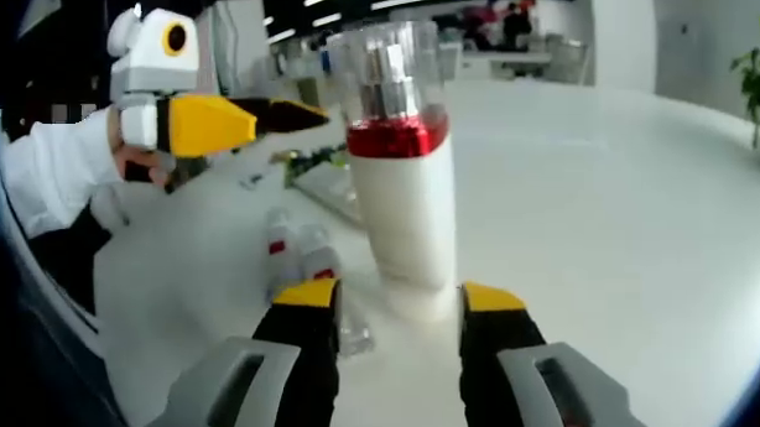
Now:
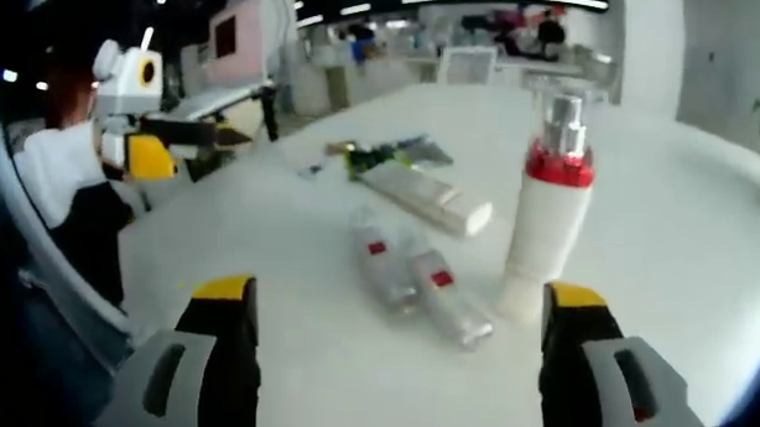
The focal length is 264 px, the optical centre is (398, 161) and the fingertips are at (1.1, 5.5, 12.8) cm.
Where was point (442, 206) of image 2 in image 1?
[351, 202]
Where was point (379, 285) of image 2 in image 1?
[271, 286]
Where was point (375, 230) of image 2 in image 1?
[281, 231]
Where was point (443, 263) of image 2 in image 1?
[333, 260]
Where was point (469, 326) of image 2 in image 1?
[349, 331]
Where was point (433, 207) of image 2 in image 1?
[346, 204]
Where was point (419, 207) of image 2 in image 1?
[339, 207]
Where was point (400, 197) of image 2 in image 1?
[323, 198]
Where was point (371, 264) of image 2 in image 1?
[268, 264]
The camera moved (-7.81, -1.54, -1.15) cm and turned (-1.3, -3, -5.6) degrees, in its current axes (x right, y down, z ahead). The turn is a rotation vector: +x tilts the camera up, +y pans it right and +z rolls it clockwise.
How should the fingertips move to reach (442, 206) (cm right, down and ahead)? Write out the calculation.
In image 1: (351, 202)
Lens distortion: small
With the camera's turn undone = (351, 202) rotated by (1.3, 3, 5.6) degrees = (362, 192)
Disparity in x = 362 - 442 = -80 px
Pixels from centre = 362 - 398 = -36 px
Depth = (focal length * move right - pixels from centre * move ahead) / disparity = (264 * (-7.81) - (-36) * (-1.15)) / (-80) = (-2061.84 - 41.4) / (-80) = -2103.24 / (-80) = 26.3 cm
Right of the camera = (x - centre x) * depth / focal length = (442 - 398) * 26.3 / 264 = 4.4 cm
Down from the camera = (y - centre y) * depth / focal length = (206 - 161) * 26.3 / 264 = 4.5 cm
From the fingertips = (right, down, depth) - fingertips = (4.4, 4.5, 26.3) - (1.1, 5.5, 12.8) = (3.3, -1.0, 13.5) cm
Would closing now pinch that exact spot? no
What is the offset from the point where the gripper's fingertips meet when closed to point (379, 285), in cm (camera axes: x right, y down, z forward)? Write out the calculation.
In image 1: (271, 286)
Lens distortion: too large to triangulate
Depth by eye ≈ 17.9 cm
Right of the camera ≈ -1.4 cm
Down from the camera ≈ 9.1 cm
From the fingertips = (right, down, depth) - fingertips = (-1.4, 9.1, 17.9) - (1.1, 5.5, 12.8) = (-2.5, 3.6, 5.1) cm
Would closing now pinch that exact spot? no
